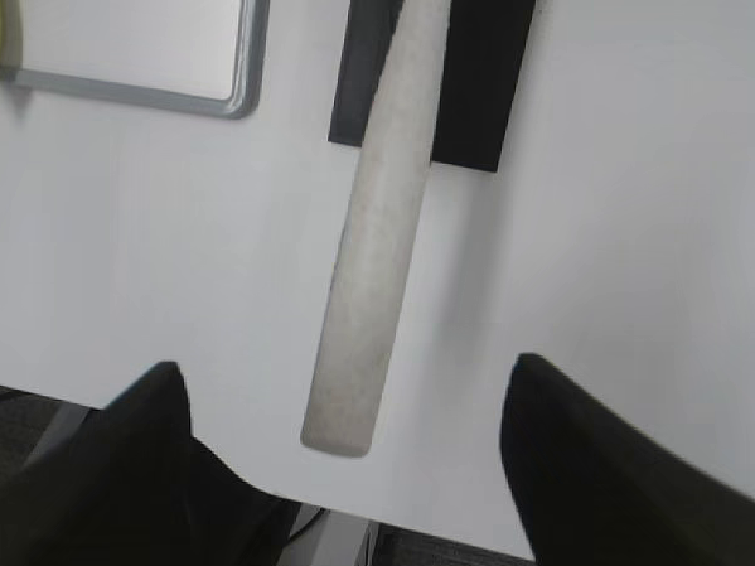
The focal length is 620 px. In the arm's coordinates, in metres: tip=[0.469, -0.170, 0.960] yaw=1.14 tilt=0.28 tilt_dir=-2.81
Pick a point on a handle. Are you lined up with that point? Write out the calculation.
Handle: pixel (369, 289)
Where the gripper would land: (369, 357)
Error right in the picture: about 0.000 m
Error up in the picture: about 0.017 m
Picture right, in the arm's axes = (cos(yaw), sin(yaw)) = (cos(1.14), sin(1.14)) = (0.418, 0.909)
Picture up, in the arm's axes = (-sin(yaw), cos(yaw)) = (-0.909, 0.418)
Move = error right * picture right + error up * picture up = 0.000 * (0.418, 0.909) + 0.017 * (-0.909, 0.418) = (-0.015, 0.007) m
Target = tip + move = (0.469, -0.170) + (-0.015, 0.007) = (0.454, -0.163) m
Length of the move = sqrt((-0.015)^2 + 0.007^2) = 0.017 m
Lined up (within 0.02 m)? 0.017 < 0.02, so yes
